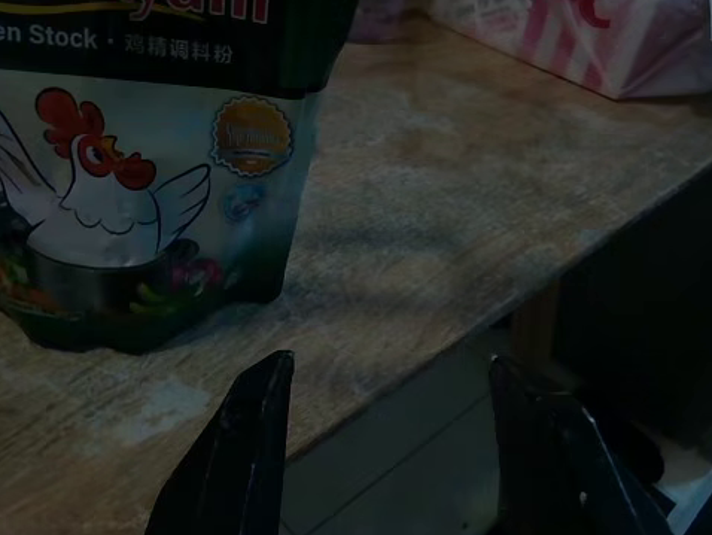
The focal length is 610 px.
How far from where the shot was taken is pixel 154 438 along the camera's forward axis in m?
0.164

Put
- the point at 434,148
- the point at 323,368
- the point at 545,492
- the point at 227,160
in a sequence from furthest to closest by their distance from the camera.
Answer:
the point at 434,148
the point at 323,368
the point at 227,160
the point at 545,492

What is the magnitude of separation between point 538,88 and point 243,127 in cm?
31.4

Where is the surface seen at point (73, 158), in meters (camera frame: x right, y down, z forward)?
(-0.065, -0.025, 0.140)

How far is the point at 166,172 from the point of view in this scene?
148mm

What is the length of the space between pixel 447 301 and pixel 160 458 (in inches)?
4.52

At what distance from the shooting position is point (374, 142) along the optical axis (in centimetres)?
31.9

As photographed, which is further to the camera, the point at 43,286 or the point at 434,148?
the point at 434,148

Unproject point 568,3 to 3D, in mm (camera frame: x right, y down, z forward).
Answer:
(137, -170, 405)

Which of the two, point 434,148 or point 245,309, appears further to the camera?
point 434,148

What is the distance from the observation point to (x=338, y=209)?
262 mm

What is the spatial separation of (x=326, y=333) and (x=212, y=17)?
10.7cm

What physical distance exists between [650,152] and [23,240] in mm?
327

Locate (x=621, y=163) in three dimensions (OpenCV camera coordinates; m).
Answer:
(0.145, -0.056, 0.338)

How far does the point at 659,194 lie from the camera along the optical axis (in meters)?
0.316

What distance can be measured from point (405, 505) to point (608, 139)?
2.013 feet

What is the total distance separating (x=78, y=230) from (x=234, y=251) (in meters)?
0.045

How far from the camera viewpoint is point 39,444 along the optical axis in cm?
15.8

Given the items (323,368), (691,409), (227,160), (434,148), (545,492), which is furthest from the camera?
(691,409)

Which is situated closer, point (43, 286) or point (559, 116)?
point (43, 286)

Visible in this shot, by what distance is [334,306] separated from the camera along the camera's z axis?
8.42 inches

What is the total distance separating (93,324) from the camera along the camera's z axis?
173 millimetres

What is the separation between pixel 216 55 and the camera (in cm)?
13.5
